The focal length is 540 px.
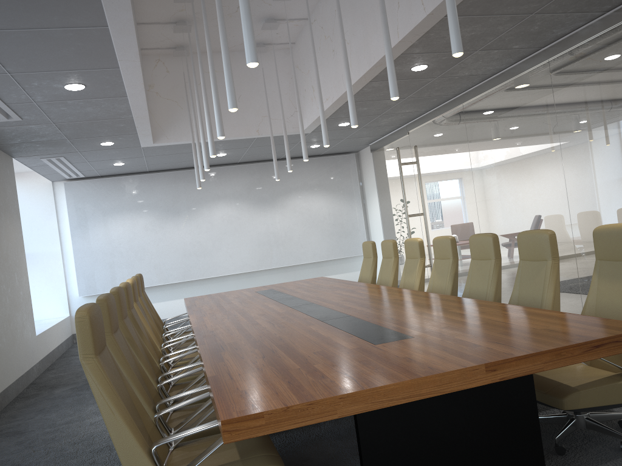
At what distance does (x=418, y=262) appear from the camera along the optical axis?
22.0ft

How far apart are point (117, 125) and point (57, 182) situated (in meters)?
4.94

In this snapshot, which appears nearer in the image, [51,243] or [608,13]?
[608,13]

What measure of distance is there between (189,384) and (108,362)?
1.48 meters

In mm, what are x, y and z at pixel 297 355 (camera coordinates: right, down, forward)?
(-84, 751, 3306)

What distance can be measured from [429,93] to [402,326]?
530cm

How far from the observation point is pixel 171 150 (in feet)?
32.5

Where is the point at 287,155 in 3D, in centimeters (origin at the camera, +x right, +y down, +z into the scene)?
(-37, -119, 825)

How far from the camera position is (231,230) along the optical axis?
40.3 ft

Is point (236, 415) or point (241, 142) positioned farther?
point (241, 142)

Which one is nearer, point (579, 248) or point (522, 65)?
point (579, 248)

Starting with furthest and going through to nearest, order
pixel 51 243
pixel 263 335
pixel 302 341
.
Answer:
1. pixel 51 243
2. pixel 263 335
3. pixel 302 341

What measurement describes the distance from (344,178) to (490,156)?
538cm

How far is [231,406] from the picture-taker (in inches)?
96.0

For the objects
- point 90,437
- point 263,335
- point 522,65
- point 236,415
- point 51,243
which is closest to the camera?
point 236,415

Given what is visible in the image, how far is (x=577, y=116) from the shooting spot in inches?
246

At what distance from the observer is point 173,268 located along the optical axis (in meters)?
11.9

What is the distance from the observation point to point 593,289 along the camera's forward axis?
3967mm

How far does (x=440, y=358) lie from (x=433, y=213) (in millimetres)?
7377

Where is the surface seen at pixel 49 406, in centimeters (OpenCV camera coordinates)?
(-314, 208, 647)

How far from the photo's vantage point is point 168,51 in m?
9.01

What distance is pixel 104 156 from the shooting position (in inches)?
377

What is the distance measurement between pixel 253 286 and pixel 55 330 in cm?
429
